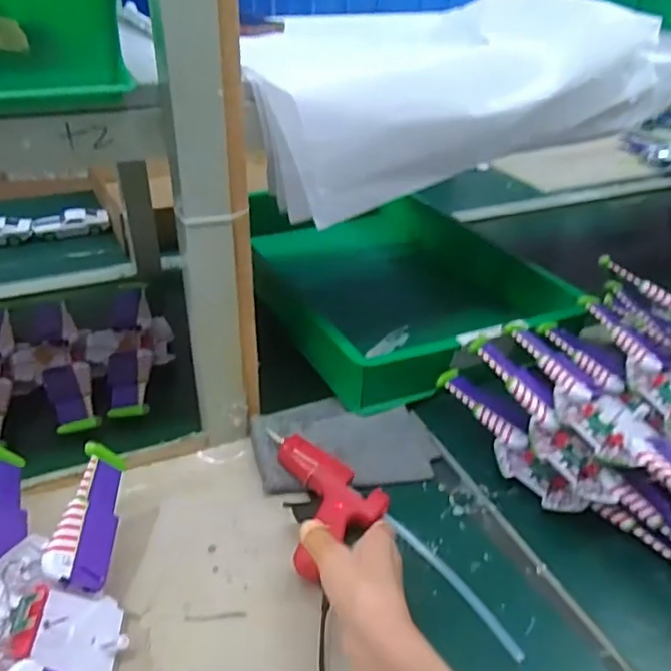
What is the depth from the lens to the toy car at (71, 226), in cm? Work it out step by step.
Edges: (32, 230), (109, 218)
Physical size parallel to the image plane ≈ 14.3 cm
Size in the image = √((109 − 32)² + (230 − 218)²) = 78 px
Focal length ≈ 590 px
Depth = focal length × physical size ÷ size in the image = 590 × 14.3 ÷ 78 = 108.2 cm
